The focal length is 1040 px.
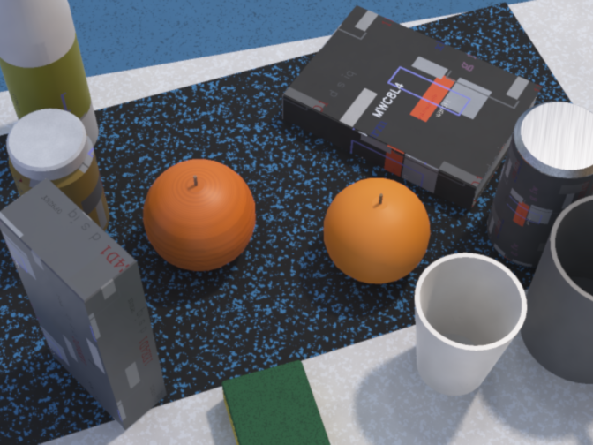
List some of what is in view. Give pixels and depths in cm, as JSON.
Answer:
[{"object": "box", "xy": [86, 300], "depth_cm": 56.9}, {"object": "book", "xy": [410, 105], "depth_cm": 84.1}, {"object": "can", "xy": [545, 177], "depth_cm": 69.9}]

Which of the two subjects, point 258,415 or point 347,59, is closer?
point 258,415

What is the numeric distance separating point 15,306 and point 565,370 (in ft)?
1.31

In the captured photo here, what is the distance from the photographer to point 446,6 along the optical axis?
6.367 feet

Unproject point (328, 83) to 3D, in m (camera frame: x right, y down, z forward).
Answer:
(0.026, -0.113, 0.853)

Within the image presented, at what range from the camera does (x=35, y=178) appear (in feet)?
2.35

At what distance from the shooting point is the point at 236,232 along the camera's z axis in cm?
74.5

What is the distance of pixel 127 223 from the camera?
31.99 inches

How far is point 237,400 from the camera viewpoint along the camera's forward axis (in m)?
0.70

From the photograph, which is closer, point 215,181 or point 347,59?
point 215,181

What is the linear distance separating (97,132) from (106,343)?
28.7 cm

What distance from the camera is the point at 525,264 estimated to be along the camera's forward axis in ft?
2.58

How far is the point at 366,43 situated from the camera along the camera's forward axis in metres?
0.88

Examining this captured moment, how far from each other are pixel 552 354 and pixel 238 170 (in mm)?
284

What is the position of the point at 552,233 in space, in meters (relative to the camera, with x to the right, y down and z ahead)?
(0.167, 0.007, 0.683)

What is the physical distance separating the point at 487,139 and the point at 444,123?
36mm

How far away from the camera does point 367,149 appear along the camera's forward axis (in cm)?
83.7

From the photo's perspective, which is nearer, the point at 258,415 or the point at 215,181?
the point at 258,415
